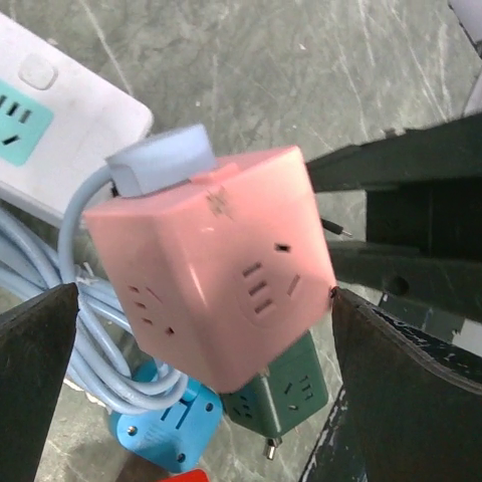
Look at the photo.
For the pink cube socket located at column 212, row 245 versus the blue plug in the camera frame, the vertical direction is up.
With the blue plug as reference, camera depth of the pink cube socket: closer.
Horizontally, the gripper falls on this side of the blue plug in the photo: right
